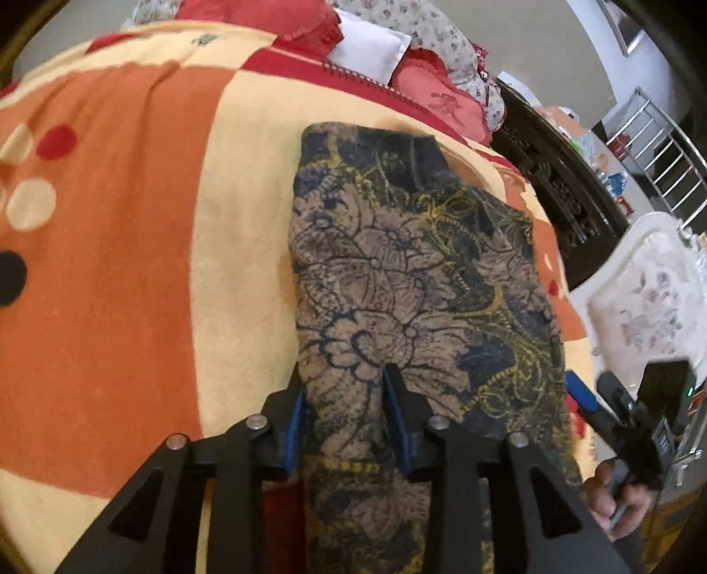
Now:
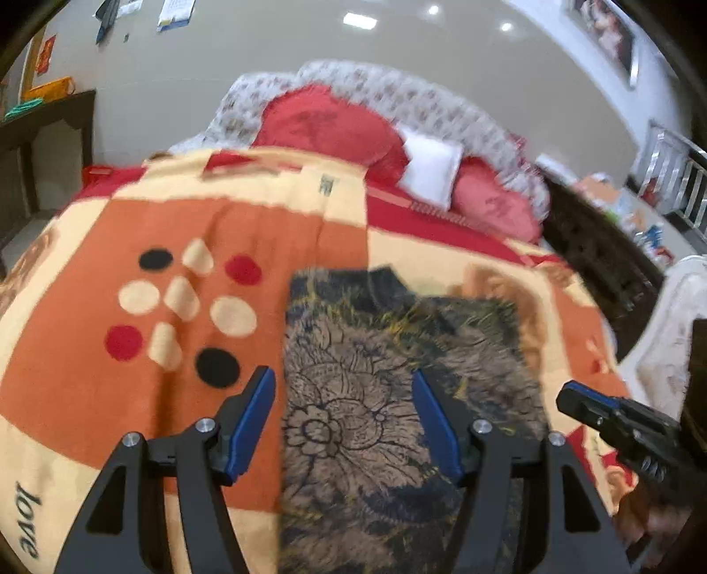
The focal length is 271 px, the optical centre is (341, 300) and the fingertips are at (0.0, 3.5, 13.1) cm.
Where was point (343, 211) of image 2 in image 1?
[216, 57]
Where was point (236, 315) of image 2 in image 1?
[32, 202]
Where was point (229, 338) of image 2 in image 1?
[19, 234]
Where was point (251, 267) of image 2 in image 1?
[66, 136]
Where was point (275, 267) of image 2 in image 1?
[94, 128]
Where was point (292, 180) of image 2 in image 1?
[164, 38]
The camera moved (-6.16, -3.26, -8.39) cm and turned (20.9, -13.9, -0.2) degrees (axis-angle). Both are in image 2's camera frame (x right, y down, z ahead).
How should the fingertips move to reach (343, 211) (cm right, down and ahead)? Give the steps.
In image 1: (216, 57)
Lens distortion: too large to triangulate
Estimated depth ≈ 30.0 cm
Right of the camera ≈ 0.3 cm
Down from the camera ≈ -10.3 cm
Offset = (right, down, depth) - fingertips = (0.3, -10.3, 30.0) - (0.0, 3.5, 13.1) = (0.3, -13.8, 16.9) cm
Is that point where the fingertips would close? no
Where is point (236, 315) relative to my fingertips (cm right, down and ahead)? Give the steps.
In image 1: (32, 202)
Lens distortion: too large to triangulate
Estimated depth ≈ 19.4 cm
Right of the camera ≈ -8.0 cm
Down from the camera ≈ 1.1 cm
Offset = (right, down, depth) - fingertips = (-8.0, 1.1, 19.4) - (0.0, 3.5, 13.1) = (-8.0, -2.4, 6.3) cm
Is that point where the fingertips would close? no
